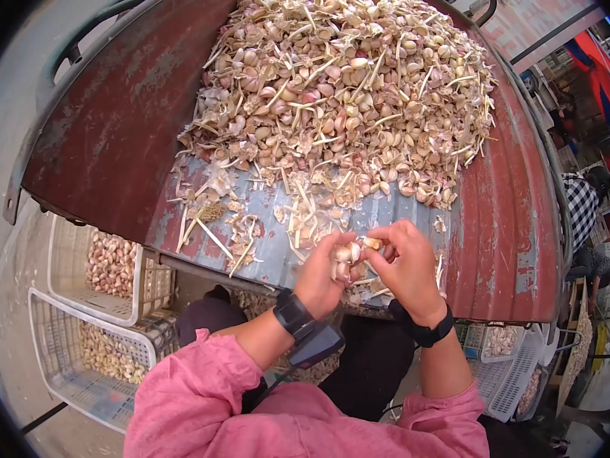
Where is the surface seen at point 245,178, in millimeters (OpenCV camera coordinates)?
(-103, -87, 390)

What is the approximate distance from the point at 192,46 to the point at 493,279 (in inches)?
24.90

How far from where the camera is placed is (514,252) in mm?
276

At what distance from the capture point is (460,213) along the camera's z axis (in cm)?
44.1

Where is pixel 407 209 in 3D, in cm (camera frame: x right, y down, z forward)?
(21.3, -4.1, 45.5)

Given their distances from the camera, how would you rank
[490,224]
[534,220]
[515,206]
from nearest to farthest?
[534,220]
[515,206]
[490,224]

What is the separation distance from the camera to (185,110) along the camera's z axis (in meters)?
0.335

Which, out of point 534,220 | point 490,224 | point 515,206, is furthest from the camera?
point 490,224

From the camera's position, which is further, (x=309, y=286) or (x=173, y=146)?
(x=173, y=146)

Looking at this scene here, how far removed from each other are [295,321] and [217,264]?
0.155 metres

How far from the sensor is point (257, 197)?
0.386m

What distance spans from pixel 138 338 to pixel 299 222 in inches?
17.87

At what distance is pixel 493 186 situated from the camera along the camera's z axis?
0.356 meters

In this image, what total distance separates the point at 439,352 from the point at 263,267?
0.946 feet

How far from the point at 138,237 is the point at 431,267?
1.369 ft

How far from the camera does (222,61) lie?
31.3 cm

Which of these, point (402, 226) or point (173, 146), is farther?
point (173, 146)

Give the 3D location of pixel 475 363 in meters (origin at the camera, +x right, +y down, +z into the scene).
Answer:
(0.879, 0.709, 0.825)

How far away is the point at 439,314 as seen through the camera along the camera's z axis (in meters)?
0.237

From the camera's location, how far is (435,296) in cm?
24.3

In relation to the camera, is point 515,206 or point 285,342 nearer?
point 285,342

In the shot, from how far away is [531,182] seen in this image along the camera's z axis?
257 mm

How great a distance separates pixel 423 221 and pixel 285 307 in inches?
13.76
